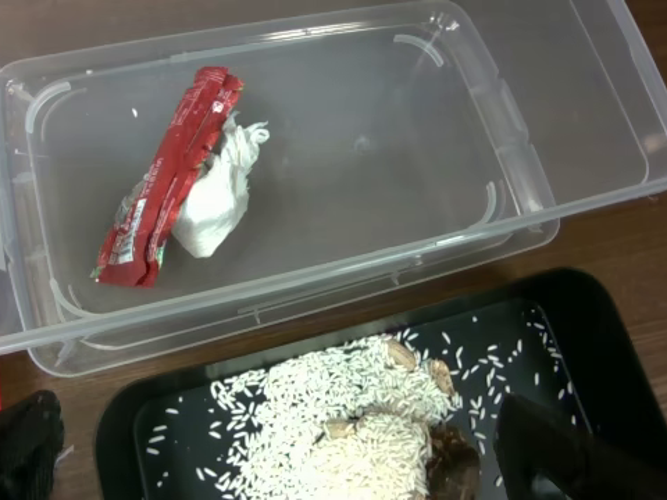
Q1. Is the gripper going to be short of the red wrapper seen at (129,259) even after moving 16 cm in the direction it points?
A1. no

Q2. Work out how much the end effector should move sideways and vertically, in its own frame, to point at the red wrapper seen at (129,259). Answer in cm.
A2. 7.0 cm left, 2.1 cm down

